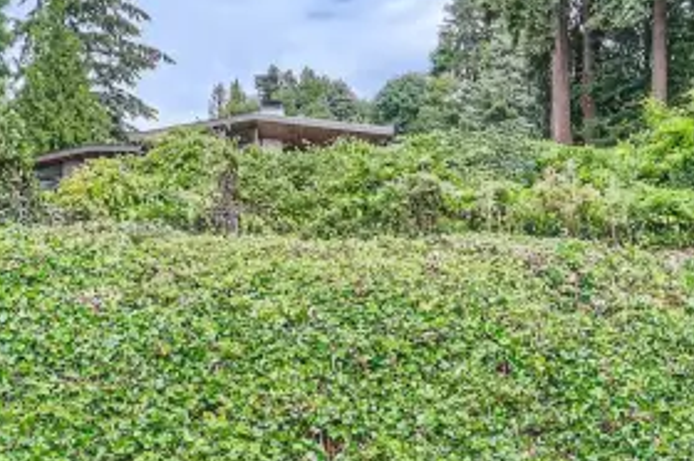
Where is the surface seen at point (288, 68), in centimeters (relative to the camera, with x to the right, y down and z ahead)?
(-421, -1155, 5010)

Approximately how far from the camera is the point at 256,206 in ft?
26.0

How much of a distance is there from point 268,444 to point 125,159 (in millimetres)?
6583

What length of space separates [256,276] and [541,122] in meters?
19.5

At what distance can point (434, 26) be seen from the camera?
1331 inches

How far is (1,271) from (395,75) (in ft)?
106

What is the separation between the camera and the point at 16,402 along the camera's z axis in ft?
9.59

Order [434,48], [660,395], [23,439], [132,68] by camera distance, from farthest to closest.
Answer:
[434,48] > [132,68] > [660,395] > [23,439]

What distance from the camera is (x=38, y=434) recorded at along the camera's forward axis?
2.85m

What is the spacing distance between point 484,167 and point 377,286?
5.62 meters

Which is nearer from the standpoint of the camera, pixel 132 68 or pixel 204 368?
pixel 204 368

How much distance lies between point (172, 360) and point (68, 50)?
55.9ft

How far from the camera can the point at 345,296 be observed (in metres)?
3.70

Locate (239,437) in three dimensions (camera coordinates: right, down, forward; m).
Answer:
(-0.47, 0.90, 3.05)

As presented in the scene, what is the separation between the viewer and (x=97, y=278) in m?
3.59

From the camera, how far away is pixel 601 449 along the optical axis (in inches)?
130

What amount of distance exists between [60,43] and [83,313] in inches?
663

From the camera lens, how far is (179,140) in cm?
866

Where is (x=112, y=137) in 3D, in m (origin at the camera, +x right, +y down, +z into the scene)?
(-7.43, -2.94, 22.17)

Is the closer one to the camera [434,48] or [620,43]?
[620,43]

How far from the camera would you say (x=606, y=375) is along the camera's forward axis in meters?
3.59

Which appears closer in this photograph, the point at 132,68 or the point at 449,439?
the point at 449,439

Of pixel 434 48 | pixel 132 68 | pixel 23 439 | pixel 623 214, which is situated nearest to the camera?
pixel 23 439
